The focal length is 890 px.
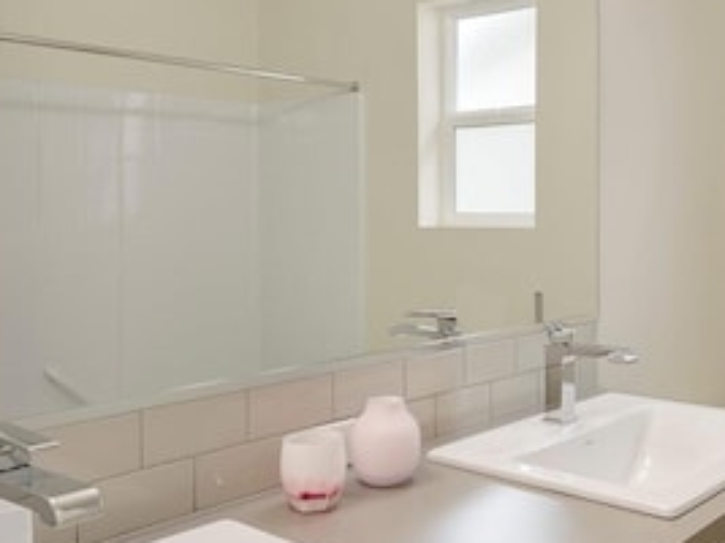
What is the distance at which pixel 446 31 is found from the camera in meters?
1.76

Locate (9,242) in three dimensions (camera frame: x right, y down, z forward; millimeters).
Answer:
(-389, -26, 1128)

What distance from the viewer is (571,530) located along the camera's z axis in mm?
1074

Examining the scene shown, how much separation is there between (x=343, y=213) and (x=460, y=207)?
311 mm

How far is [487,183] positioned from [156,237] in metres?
0.76

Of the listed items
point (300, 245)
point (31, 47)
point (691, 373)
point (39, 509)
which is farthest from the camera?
point (691, 373)

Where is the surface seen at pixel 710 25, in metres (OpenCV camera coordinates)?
(0.95, -0.68, 2.40)

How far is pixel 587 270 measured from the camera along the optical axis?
1974 mm

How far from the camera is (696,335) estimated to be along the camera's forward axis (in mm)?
2320

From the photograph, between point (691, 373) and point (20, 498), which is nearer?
point (20, 498)

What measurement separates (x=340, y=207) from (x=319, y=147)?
0.34 feet

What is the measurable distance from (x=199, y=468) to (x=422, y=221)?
669 millimetres

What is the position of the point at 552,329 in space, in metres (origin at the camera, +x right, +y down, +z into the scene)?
(0.39, 0.12, 1.80)

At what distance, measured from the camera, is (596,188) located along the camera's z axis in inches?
78.0

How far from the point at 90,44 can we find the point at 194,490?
1.88 feet

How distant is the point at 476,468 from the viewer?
1366 mm

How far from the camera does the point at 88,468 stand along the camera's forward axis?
1.12 metres

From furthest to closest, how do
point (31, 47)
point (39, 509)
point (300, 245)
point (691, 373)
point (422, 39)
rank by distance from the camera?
1. point (691, 373)
2. point (422, 39)
3. point (300, 245)
4. point (31, 47)
5. point (39, 509)

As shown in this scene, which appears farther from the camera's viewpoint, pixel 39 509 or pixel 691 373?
pixel 691 373

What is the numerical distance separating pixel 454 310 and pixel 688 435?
1.68 feet

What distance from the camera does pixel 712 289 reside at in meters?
2.40

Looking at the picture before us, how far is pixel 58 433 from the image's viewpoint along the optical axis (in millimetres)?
1118
